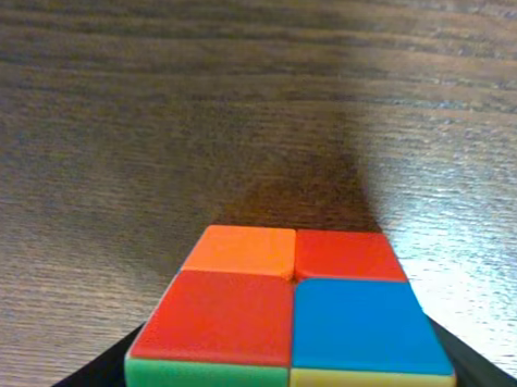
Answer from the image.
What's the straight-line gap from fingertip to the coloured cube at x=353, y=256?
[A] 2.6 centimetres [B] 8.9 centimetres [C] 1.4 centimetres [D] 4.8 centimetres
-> A
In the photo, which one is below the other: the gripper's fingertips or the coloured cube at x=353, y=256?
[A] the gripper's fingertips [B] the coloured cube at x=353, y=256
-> A
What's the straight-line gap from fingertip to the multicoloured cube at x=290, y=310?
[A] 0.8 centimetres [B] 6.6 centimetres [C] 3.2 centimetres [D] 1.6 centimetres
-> C
